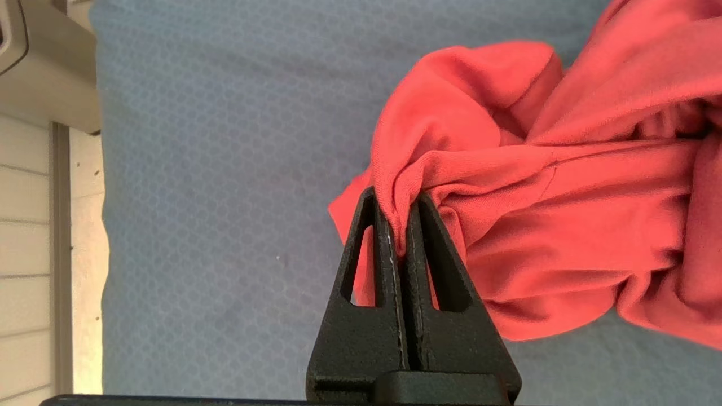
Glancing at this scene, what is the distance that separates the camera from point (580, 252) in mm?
155

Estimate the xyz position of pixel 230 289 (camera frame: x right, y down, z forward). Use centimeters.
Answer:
(-7.5, 4.7, 20.9)

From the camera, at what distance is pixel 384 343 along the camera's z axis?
0.246ft

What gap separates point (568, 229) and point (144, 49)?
278mm

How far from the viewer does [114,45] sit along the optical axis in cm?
25.8

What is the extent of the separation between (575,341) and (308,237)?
0.475 ft

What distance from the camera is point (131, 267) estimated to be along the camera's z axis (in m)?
0.230

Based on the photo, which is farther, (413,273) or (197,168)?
(197,168)

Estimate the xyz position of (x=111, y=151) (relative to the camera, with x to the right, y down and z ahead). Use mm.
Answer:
(-171, -38, 249)

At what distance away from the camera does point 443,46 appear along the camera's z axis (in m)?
0.212

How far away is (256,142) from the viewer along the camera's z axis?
220mm

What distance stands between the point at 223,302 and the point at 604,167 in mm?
202

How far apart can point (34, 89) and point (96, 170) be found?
0.222 m

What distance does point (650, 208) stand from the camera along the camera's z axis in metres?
0.155

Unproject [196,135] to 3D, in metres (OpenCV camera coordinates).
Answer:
(-0.103, -0.045, 0.229)

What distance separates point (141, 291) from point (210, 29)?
172 mm

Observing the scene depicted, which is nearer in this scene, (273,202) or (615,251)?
(615,251)

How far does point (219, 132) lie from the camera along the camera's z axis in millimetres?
225

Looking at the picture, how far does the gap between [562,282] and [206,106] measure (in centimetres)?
21.9

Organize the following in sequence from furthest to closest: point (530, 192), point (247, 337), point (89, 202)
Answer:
point (89, 202), point (247, 337), point (530, 192)

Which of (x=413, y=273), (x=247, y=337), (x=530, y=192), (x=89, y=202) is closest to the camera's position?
(x=413, y=273)

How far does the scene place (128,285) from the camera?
0.230 metres
